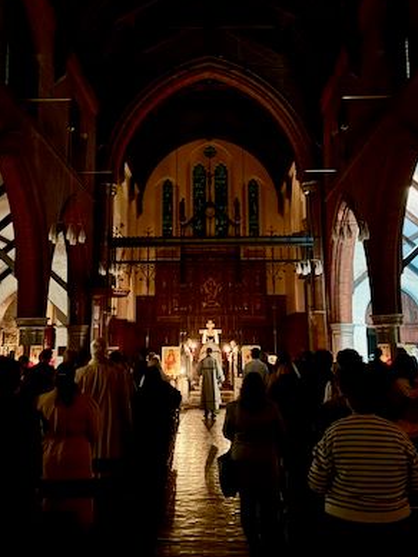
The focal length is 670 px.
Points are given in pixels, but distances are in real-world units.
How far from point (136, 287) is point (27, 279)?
15641 millimetres

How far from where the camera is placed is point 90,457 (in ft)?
17.0

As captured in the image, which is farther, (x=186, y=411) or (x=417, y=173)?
(x=186, y=411)

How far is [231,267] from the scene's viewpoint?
29128mm

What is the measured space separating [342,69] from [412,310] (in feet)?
30.7

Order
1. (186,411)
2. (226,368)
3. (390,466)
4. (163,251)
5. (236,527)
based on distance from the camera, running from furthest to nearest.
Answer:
(163,251), (226,368), (186,411), (236,527), (390,466)

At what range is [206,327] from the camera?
1050 inches

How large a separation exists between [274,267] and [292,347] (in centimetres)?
398

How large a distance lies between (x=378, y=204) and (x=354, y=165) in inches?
83.5

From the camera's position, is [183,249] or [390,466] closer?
[390,466]

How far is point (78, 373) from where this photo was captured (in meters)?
7.91

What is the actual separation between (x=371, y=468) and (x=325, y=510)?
1.22 feet

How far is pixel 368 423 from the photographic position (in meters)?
3.14

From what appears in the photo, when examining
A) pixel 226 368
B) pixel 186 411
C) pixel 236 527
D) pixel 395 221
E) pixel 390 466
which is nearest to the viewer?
pixel 390 466

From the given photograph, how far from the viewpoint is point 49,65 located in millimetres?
15469

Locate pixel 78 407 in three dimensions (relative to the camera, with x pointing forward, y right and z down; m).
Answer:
(5.08, -0.97, 0.94)

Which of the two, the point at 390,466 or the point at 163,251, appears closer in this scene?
the point at 390,466

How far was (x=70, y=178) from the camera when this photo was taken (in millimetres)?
17269

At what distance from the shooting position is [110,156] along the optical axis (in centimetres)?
2118

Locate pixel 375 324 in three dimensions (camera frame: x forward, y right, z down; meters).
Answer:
(14.96, 3.66, 0.99)

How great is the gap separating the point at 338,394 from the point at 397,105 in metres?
9.12

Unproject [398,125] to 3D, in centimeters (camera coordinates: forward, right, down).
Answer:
(1315, 376, -303)

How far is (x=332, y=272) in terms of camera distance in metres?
19.7
